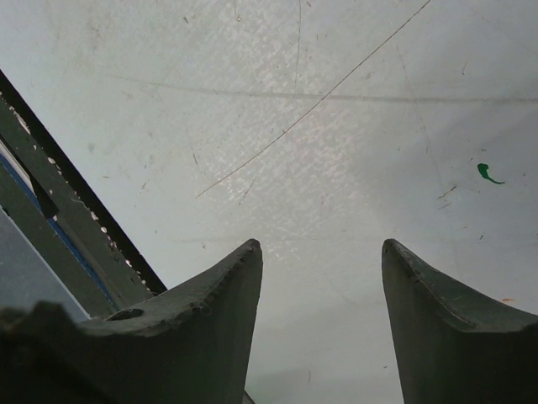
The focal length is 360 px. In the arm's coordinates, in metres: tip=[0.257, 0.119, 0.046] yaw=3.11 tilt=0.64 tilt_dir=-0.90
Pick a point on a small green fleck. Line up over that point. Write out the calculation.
Small green fleck: at (482, 167)
Spot straight below the gripper: (356, 207)
Gap right in the picture ≈ 0.056 m
Gap up in the picture ≈ 0.028 m
Picture right, in the arm's axes = (cos(yaw), sin(yaw)) = (cos(3.11), sin(3.11)) = (-1.000, 0.032)
Picture up, in the arm's axes = (-sin(yaw), cos(yaw)) = (-0.032, -1.000)
Move = gap right × picture right + gap up × picture up = 0.056 × (-1.000, 0.032) + 0.028 × (-0.032, -1.000) = (-0.057, -0.026) m
Goal = tip + move = (0.257, 0.119) + (-0.057, -0.026) = (0.200, 0.093) m
Length of the move = √((-0.057)² + (-0.026)²) = 0.063 m
Lined up before moving (within 0.02 m)? 0.063 ≥ 0.02, so no
